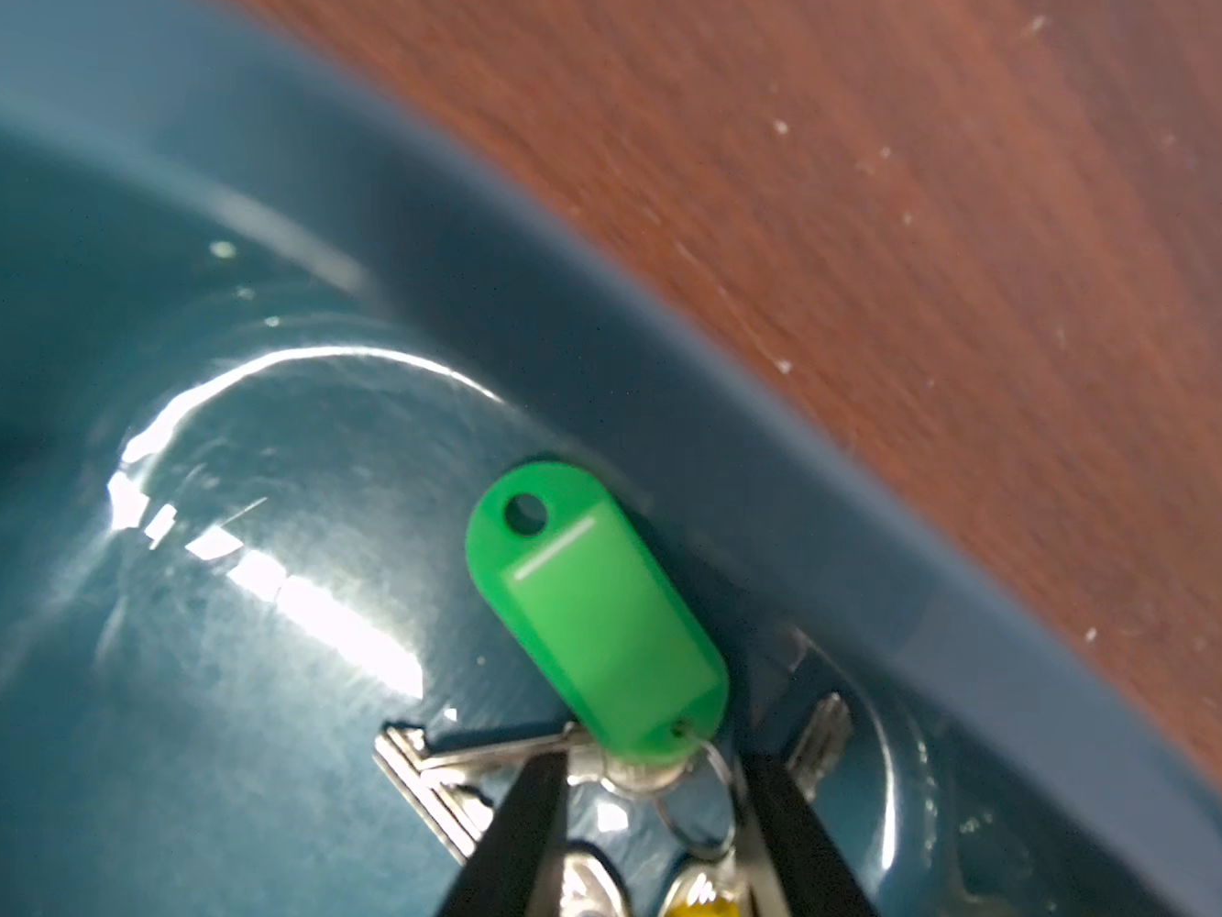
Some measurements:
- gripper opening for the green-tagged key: 0.9 inches
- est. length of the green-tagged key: 2.0 inches
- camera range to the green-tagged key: 3.6 inches
